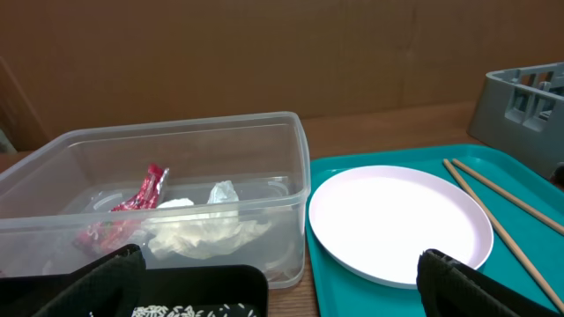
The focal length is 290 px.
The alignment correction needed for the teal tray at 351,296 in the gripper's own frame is 0.063 m right and 0.155 m down.
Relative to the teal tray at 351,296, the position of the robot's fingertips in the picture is higher.
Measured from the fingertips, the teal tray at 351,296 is 0.199 m away.
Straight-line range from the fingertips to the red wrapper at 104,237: 0.207 m.
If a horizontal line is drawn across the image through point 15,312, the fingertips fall above it.
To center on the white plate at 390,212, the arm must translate right.
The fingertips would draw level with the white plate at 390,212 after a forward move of 0.208 m.
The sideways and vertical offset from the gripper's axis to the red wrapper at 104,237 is 0.148 m left and 0.091 m down.
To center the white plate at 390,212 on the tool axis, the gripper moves 0.129 m right and 0.135 m down.
